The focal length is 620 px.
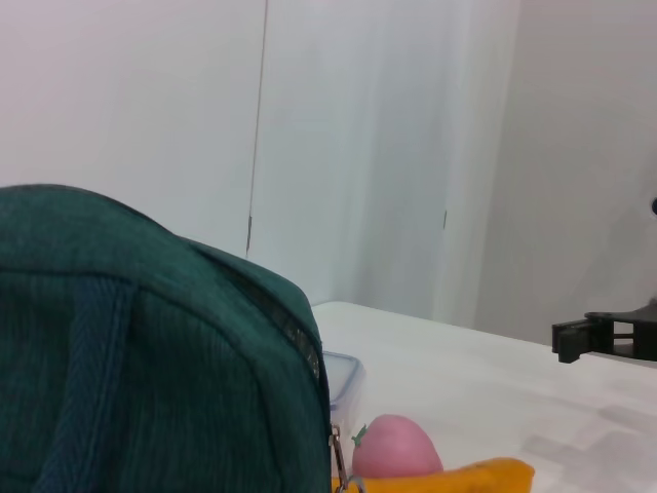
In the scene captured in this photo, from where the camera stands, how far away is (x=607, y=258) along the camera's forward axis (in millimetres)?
1478

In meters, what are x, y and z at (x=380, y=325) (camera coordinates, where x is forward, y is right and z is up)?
(0.895, 0.084, -0.109)

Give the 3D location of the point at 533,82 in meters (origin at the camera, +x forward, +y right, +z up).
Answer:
(1.523, 0.510, 0.403)

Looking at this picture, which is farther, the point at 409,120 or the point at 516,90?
the point at 516,90

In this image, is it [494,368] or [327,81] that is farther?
[327,81]

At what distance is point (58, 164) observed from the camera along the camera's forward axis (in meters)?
0.54

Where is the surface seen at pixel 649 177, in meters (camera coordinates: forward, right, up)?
(1.430, 0.741, 0.164)

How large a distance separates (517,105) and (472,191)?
26.3cm

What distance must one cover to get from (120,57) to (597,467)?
0.54 metres

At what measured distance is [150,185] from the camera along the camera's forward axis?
0.63 m

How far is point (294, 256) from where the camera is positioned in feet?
2.87

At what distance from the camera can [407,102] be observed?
3.593 feet

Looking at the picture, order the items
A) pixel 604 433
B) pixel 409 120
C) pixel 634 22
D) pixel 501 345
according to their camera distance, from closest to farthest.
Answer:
pixel 604 433 < pixel 501 345 < pixel 409 120 < pixel 634 22

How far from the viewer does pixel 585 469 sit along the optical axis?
48.9cm

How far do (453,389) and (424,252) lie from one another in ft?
2.12

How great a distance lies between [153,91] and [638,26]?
1.23m

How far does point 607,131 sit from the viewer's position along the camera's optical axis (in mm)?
1461

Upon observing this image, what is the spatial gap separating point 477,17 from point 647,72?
0.43 meters

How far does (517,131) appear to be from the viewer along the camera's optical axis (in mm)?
1547

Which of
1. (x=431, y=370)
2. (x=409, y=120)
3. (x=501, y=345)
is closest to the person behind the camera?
(x=431, y=370)

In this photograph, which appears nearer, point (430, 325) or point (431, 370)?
point (431, 370)

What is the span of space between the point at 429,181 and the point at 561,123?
0.47 m

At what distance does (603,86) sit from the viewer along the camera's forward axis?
4.782 ft
